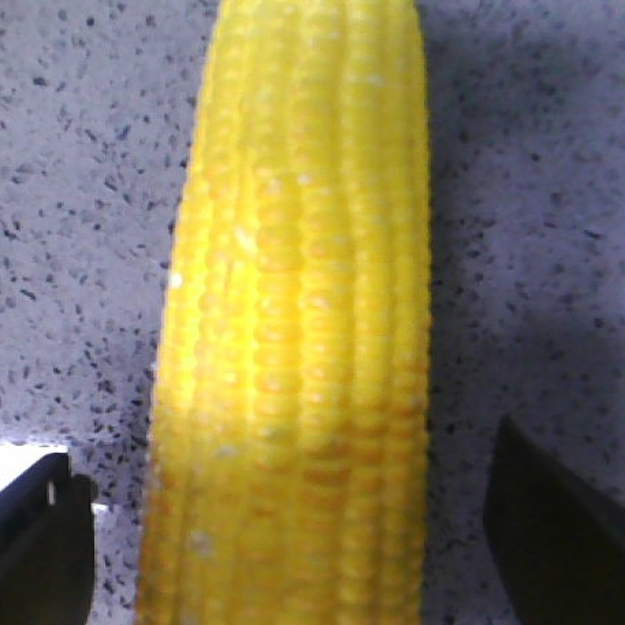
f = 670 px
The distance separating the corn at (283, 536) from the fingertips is 1.3 cm.
